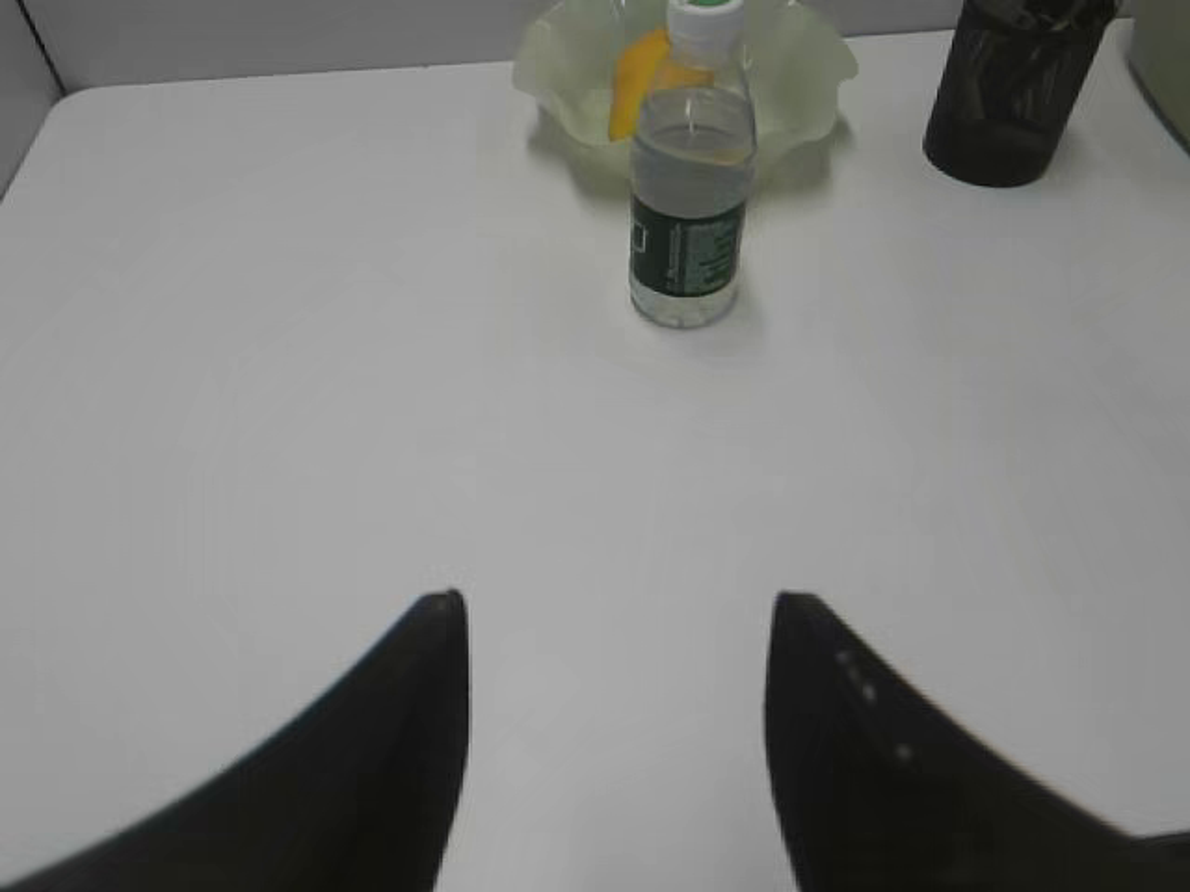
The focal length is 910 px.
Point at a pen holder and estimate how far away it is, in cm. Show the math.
Position in the image: (1004, 95)
Edge pixels: (947, 63), (1073, 101)
Apparent size = √((1073 - 947)² + (101 - 63)²) = 132 px
True size ≈ 7.4 cm
Distance = focal length × true size / apparent size = 910 × 7.4 / 132 = 51.0 cm
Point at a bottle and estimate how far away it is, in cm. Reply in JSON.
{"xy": [692, 186], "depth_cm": 42.6}
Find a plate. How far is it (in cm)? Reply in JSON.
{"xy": [800, 77], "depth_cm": 59.6}
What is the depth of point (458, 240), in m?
0.542
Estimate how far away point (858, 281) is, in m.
0.515
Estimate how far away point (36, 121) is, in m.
0.619
